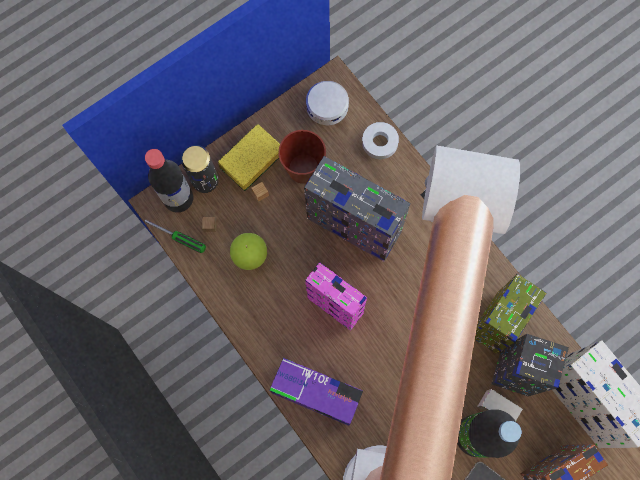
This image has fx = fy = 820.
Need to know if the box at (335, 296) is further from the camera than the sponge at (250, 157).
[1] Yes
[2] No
2
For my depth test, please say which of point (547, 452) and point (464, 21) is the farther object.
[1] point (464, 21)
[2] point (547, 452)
1
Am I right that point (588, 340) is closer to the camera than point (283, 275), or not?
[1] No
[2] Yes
1
